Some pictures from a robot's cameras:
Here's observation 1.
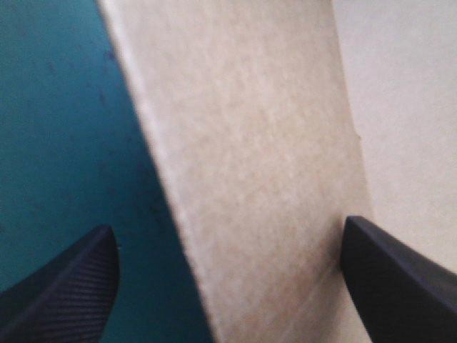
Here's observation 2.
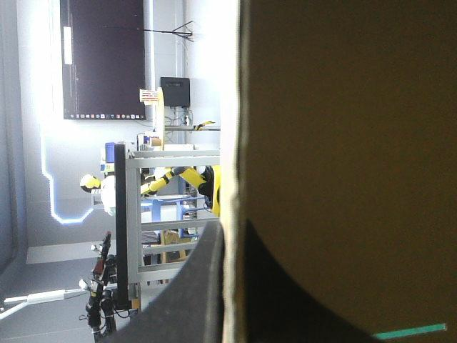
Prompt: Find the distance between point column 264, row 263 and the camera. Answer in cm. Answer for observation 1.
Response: 8.8

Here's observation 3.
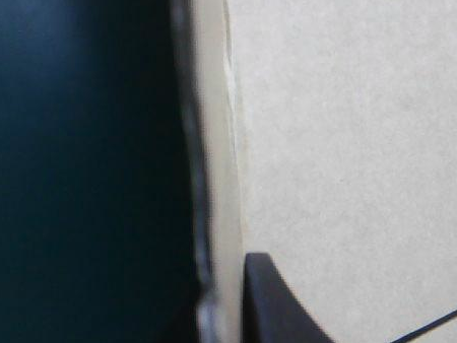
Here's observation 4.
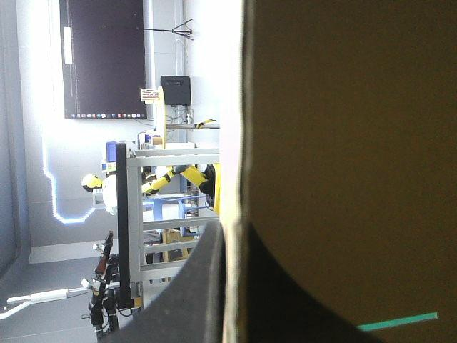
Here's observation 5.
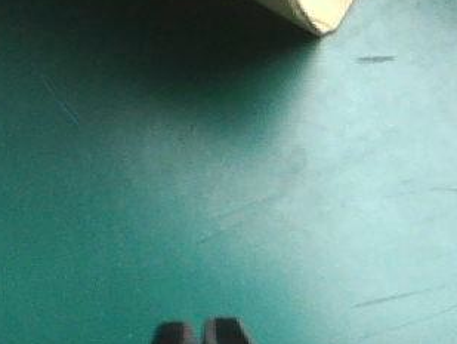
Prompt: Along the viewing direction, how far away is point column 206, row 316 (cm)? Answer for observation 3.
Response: 8.8

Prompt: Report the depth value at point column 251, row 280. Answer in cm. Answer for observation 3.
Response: 10.1

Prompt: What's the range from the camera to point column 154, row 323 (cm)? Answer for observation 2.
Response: 6.4

